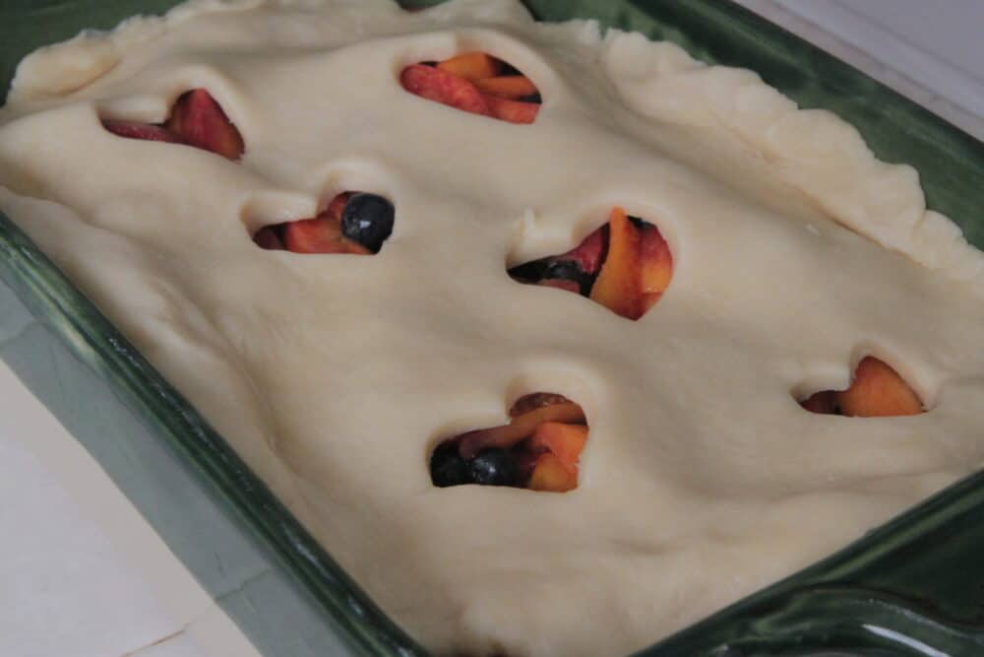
the blueberry @ (367,220), width
Reply in plain English.
Answer:
Looks like 14 millimeters.
Estimate the physical length of the heart-shaped cutout @ (609,267) from the picture. Reply in plain English.
Answer:
I'd guess 39 millimeters.
Report the depth value at the peach slice @ (518,428). Reply in plain English.
Answer:
I'd estimate 520 millimeters.
